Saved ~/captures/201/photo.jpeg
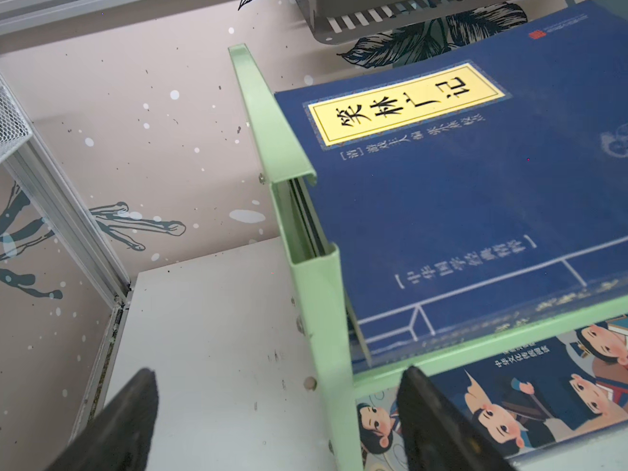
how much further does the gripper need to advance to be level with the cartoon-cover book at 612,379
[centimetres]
8
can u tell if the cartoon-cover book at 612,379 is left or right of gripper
right
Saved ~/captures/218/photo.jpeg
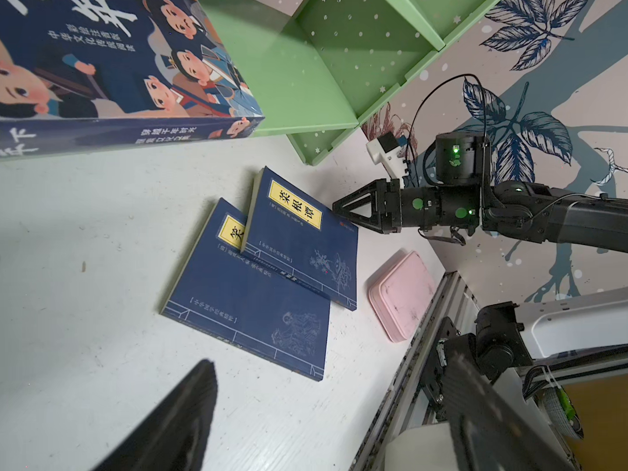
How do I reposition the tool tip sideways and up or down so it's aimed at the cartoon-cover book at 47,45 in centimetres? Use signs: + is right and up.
-13, +9
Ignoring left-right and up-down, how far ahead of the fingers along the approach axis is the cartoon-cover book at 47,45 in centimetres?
10
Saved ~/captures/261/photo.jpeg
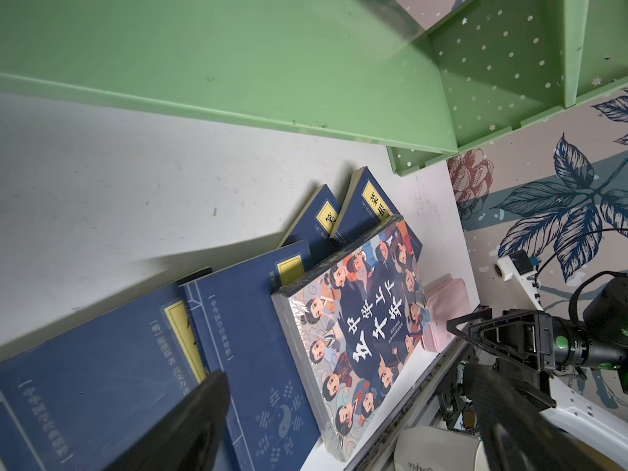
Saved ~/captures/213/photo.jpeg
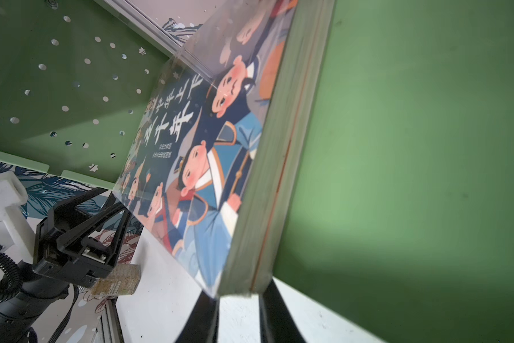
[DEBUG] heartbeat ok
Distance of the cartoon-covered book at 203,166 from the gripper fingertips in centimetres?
5
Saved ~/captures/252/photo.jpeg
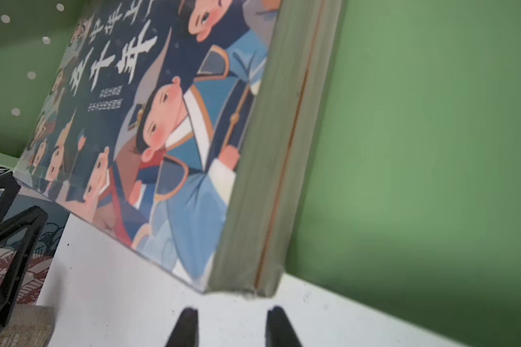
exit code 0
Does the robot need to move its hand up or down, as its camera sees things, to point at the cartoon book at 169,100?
up
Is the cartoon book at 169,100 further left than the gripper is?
yes
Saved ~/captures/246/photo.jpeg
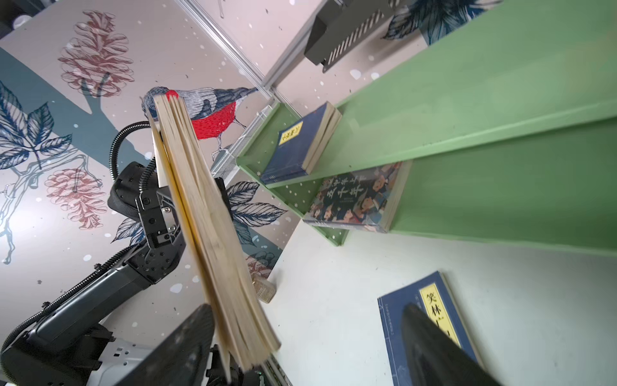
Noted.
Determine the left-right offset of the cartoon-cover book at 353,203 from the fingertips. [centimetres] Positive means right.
+10
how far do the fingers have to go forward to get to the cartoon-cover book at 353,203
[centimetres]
31
